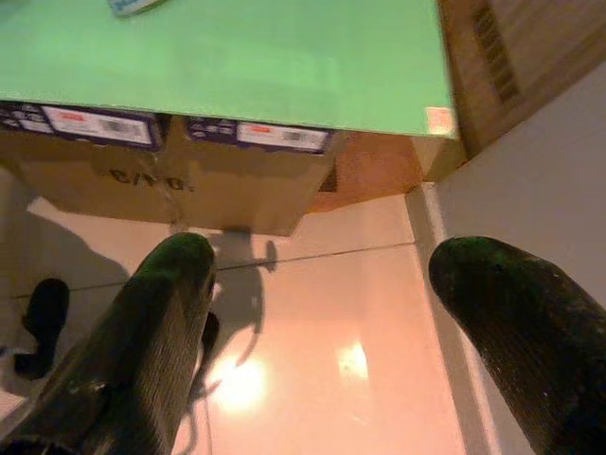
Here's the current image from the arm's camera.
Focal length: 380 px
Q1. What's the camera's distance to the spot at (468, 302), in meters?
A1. 0.089 m

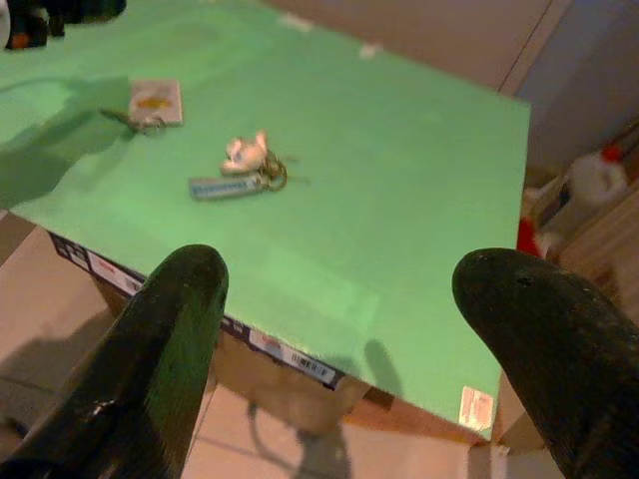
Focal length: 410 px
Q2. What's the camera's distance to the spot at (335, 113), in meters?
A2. 0.474 m

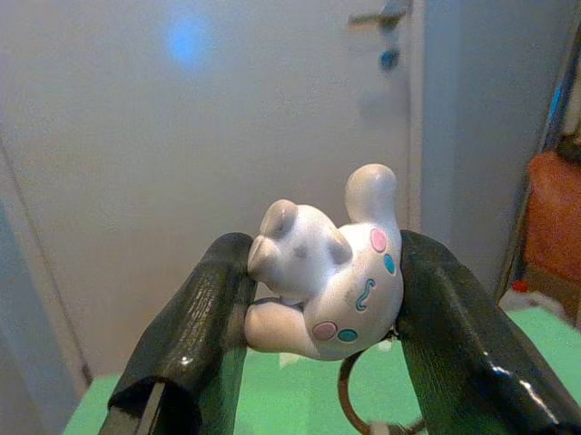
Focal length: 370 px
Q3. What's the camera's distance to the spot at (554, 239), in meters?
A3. 0.918 m

